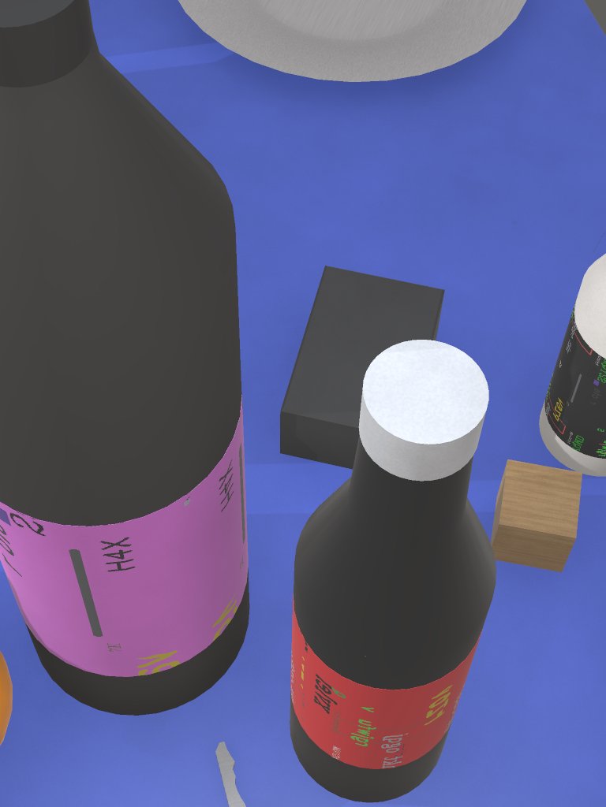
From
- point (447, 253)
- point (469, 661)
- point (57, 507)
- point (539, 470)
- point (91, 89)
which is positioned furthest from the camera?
point (447, 253)

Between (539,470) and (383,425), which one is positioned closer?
(383,425)

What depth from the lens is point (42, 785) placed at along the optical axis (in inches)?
19.18

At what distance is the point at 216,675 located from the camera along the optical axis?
19.91 inches

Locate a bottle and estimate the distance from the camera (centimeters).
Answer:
(393,582), 35.2 centimeters

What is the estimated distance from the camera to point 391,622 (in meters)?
0.36

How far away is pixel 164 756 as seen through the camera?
49.4 cm

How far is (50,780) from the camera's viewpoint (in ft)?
1.60

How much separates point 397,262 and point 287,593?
183 millimetres

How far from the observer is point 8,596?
0.53 meters

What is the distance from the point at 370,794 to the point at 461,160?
33.3cm

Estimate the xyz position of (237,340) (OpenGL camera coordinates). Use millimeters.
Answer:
(-18, 18, -367)

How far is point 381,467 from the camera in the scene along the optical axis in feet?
1.04

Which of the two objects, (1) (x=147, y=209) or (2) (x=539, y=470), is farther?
(2) (x=539, y=470)

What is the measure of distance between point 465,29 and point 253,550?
1.074ft

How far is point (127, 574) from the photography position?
40.1 cm

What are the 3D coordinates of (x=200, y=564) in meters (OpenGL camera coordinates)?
(-0.033, -0.052, -0.421)

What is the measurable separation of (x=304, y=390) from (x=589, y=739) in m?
0.18
